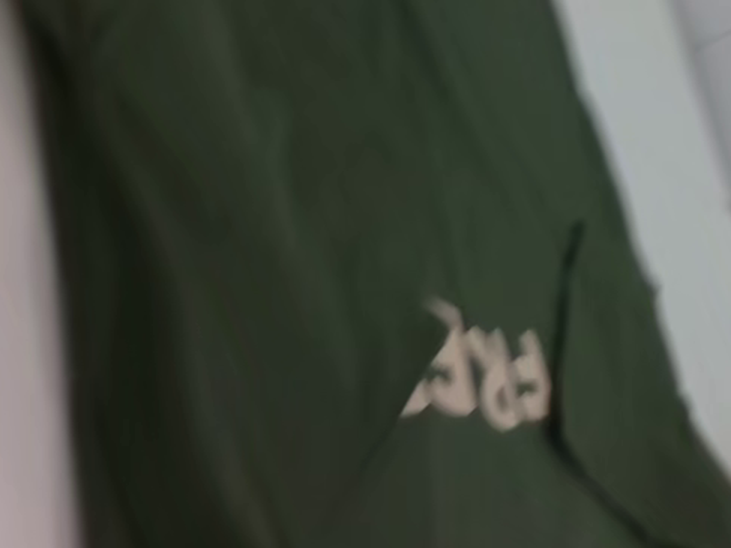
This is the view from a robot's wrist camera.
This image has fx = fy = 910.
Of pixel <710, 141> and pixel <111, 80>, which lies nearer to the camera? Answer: pixel <111, 80>
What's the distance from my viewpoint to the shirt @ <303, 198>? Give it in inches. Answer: 14.9
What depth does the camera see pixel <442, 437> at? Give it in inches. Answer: 15.4
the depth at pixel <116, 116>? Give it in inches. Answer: 12.0
